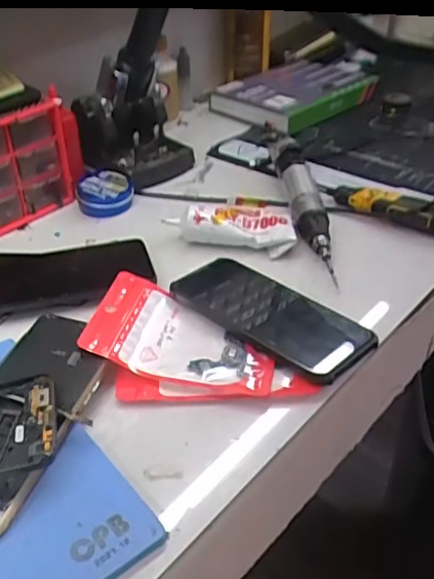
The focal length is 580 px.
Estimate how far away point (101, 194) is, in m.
0.656
